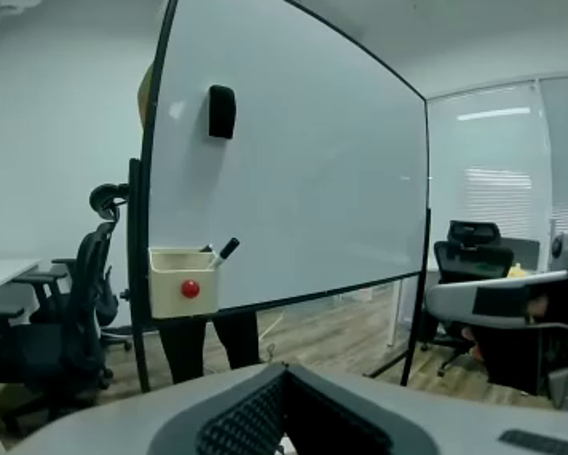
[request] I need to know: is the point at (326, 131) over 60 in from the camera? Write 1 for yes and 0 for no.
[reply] 0
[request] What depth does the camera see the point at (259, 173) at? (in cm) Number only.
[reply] 55.8
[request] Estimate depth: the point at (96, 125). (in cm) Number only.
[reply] 159.7
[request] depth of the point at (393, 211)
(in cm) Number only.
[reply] 90.2
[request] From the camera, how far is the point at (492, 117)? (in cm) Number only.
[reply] 191.7
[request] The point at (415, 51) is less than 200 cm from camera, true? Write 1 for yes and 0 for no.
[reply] 0
